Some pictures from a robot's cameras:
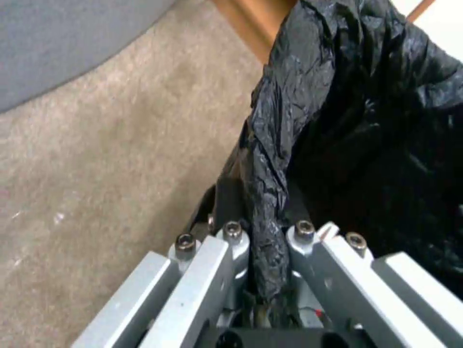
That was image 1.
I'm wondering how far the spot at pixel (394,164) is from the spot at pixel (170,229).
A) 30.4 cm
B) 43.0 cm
A
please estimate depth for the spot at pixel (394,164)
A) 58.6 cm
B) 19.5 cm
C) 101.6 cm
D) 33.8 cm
B
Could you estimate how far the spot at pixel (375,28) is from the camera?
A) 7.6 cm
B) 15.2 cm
B
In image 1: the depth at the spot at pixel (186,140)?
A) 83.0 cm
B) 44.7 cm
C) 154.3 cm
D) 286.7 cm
B
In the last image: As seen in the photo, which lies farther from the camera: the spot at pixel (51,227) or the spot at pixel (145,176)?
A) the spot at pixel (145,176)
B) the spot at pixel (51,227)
A
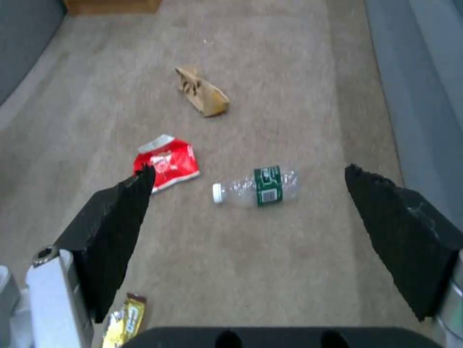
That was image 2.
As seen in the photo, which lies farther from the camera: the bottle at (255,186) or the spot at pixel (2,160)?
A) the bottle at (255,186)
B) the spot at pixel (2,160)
B
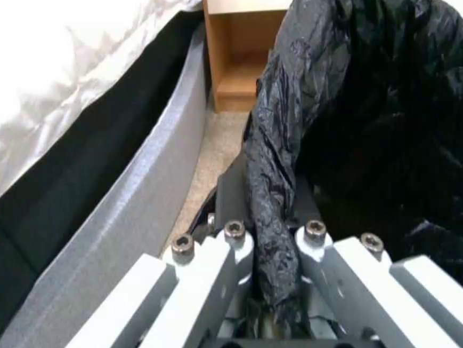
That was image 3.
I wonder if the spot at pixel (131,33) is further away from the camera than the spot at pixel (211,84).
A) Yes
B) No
B
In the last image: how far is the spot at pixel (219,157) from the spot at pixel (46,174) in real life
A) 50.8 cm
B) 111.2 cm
A
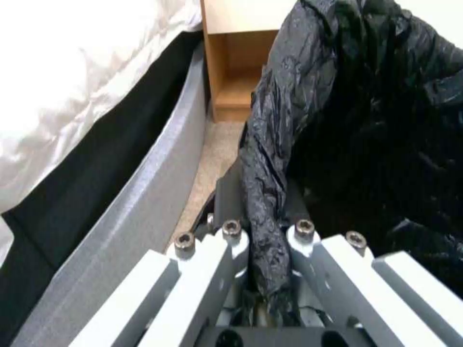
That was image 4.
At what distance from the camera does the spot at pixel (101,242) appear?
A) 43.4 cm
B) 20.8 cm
A
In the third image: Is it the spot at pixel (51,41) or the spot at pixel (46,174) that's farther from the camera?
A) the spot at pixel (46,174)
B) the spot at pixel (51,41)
A
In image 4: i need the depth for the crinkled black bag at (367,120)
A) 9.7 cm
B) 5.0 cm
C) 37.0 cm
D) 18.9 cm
D
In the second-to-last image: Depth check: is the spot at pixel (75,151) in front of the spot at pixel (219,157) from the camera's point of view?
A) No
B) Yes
B
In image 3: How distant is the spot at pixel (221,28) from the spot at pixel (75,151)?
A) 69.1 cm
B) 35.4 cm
A
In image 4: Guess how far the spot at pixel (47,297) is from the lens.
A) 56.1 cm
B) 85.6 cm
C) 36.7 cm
C
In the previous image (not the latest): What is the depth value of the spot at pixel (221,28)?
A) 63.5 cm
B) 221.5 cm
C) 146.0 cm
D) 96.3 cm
D
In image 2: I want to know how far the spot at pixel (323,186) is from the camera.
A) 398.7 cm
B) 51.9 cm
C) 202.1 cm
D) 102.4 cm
B
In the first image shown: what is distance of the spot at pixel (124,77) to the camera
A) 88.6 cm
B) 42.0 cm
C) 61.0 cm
B
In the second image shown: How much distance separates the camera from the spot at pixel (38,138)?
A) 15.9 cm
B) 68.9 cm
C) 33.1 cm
B
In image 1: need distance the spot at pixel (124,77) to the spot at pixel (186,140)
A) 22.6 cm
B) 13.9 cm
B
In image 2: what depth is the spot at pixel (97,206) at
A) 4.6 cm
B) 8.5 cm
B
